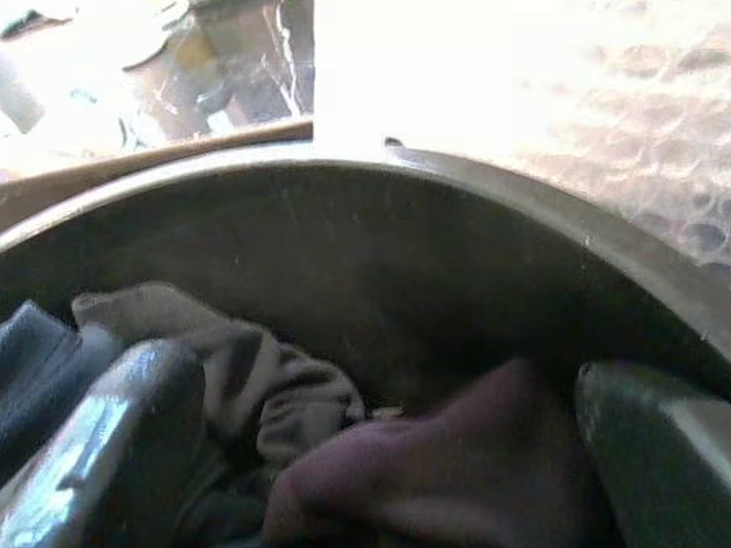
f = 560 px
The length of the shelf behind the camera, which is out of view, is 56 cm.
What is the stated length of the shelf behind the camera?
It is 56 cm.
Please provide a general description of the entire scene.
The photo looks into a round container with a smooth rim, which holds several crumpled pieces of fabric in dark and muted colours. Two gripper fingers extend into view from the lower left and lower right. Beyond the rim, the background is brightly lit, with a bubbled, translucent surface at the upper right and an assortment of indistinct items at the upper left.
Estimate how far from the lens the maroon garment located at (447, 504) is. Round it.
4 in
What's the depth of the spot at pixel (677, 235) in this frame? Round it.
5 in
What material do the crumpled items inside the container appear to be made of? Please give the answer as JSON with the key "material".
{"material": "fabric"}
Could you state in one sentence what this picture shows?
The picture shows a gripper positioned over a round container that holds crumpled pieces of cloth.
